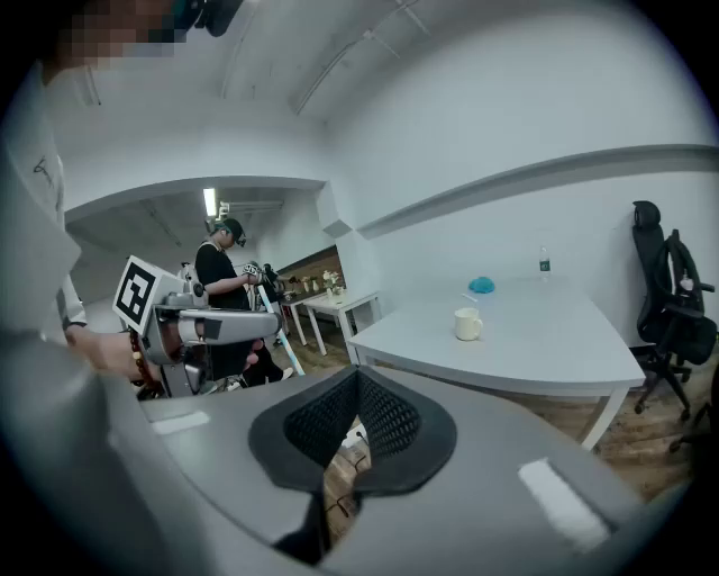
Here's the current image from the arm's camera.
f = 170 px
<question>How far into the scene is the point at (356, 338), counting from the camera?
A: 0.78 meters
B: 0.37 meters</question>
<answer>A: 0.78 meters</answer>
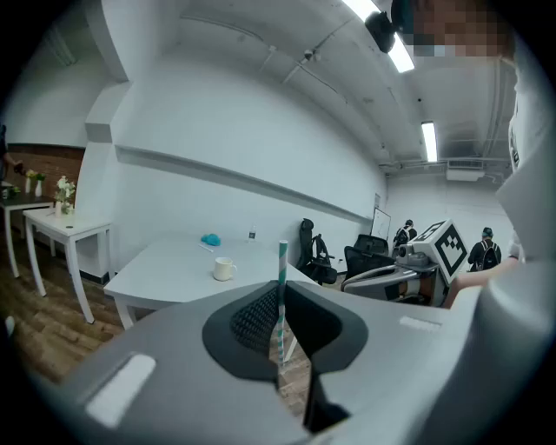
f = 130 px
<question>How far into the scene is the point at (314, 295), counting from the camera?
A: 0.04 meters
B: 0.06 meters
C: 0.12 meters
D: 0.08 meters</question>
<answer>D: 0.08 meters</answer>
